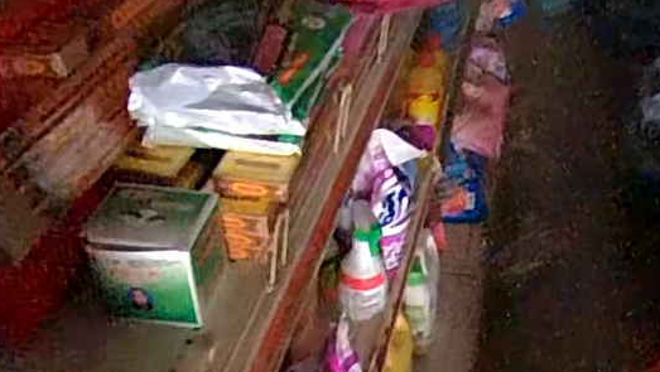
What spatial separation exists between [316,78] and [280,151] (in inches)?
2.69

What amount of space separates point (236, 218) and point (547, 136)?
1.362m

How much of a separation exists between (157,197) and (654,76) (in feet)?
5.172

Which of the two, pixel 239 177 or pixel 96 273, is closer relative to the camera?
pixel 96 273

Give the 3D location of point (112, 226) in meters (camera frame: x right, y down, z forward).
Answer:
(-0.159, 0.030, 0.570)

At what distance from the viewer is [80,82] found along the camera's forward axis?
2.020 ft

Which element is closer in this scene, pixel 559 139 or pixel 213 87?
pixel 213 87

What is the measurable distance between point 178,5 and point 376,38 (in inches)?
10.05

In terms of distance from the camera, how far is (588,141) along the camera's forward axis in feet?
6.166

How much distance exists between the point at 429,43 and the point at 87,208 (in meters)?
0.800

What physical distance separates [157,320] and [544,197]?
1.404 meters

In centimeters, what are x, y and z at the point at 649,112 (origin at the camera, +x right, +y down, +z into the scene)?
(77.0, -17.8, 174.4)

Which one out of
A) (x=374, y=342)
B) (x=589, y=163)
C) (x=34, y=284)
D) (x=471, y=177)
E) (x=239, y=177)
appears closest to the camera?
(x=34, y=284)

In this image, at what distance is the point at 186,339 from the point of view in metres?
0.593

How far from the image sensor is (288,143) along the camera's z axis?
63.6 centimetres

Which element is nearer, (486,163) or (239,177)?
(239,177)

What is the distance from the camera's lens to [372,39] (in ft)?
2.936

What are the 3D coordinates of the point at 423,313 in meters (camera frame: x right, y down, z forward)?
(0.172, 0.235, 1.364)

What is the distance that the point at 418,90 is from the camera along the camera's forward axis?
1.303 meters

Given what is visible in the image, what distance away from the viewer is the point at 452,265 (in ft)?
5.292

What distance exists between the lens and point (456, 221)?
1.650m

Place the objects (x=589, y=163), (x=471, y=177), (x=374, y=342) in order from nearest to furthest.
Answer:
(x=374, y=342) → (x=471, y=177) → (x=589, y=163)

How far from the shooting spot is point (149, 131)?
0.647 m
